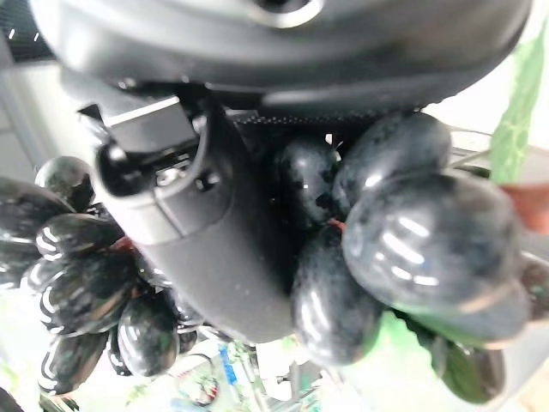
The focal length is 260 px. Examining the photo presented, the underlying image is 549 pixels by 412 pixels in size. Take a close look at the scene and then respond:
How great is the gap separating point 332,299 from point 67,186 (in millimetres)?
106

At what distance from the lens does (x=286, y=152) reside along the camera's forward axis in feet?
0.232

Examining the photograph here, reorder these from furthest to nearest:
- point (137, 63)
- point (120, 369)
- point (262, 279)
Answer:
point (120, 369)
point (262, 279)
point (137, 63)

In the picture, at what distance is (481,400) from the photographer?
68 millimetres

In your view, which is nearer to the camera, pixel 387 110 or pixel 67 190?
pixel 387 110

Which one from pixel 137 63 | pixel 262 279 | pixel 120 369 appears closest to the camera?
pixel 137 63

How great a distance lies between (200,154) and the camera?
52 mm

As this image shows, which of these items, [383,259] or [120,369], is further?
[120,369]

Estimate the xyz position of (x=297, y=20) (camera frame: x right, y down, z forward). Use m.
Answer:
(0.004, -0.029, 0.038)

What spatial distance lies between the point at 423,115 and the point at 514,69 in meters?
0.088

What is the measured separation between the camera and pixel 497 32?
1.63 inches

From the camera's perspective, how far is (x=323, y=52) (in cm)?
4.3

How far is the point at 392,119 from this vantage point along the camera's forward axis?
6.1cm

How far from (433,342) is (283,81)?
0.072 metres

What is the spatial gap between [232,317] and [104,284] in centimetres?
4.1

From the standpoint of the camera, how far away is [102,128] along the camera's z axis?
0.057 metres

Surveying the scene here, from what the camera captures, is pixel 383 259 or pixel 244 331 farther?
pixel 244 331

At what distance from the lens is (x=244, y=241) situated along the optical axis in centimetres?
6.1

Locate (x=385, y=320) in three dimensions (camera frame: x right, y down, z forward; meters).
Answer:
(0.030, 0.028, 0.068)

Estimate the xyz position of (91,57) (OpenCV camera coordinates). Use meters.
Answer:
(-0.031, -0.026, 0.043)

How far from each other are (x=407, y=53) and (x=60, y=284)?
10.0cm

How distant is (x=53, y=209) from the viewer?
0.082 meters
